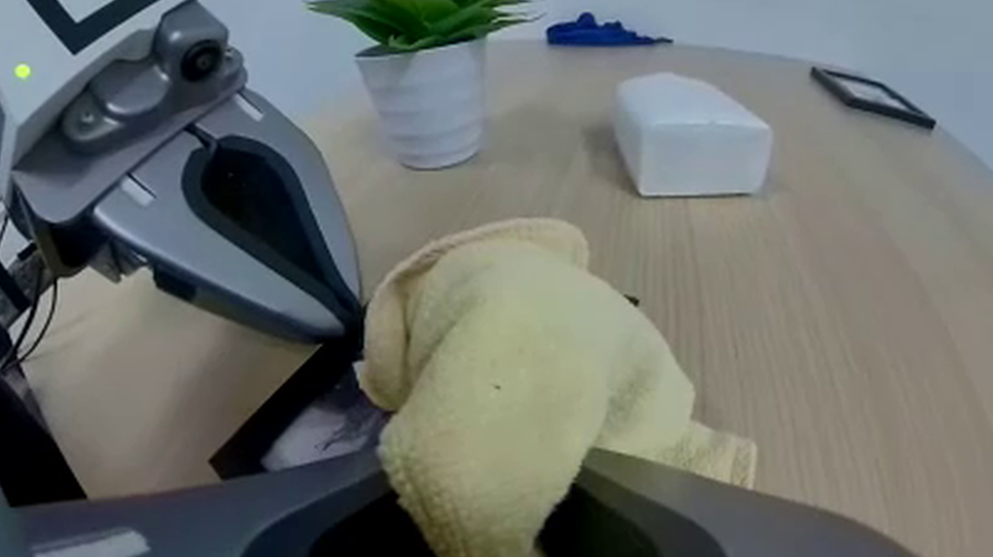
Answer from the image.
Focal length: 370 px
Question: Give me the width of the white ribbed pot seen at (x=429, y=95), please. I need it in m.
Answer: About 0.084m, judging by the image.

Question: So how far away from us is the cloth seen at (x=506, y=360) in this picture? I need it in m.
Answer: 0.077m or so.

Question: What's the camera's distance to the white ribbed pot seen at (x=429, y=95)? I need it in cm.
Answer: It's 26.1cm away.

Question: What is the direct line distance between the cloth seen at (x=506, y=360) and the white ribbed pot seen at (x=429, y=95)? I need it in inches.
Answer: Roughly 9.4in in a straight line.

